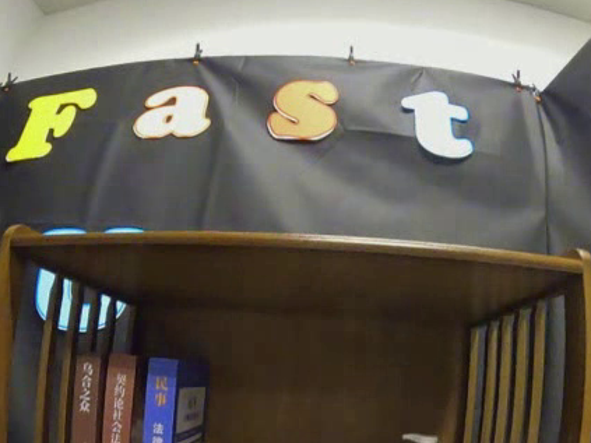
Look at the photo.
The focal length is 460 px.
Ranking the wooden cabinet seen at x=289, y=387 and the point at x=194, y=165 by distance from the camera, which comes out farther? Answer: the point at x=194, y=165
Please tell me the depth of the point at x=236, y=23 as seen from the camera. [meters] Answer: about 1.646 m
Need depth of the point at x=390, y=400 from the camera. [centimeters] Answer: about 61.6 cm
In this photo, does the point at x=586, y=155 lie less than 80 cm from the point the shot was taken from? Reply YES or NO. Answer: NO
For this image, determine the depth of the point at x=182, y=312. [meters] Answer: about 0.705 m
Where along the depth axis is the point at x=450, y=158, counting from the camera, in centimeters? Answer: about 123.6 cm
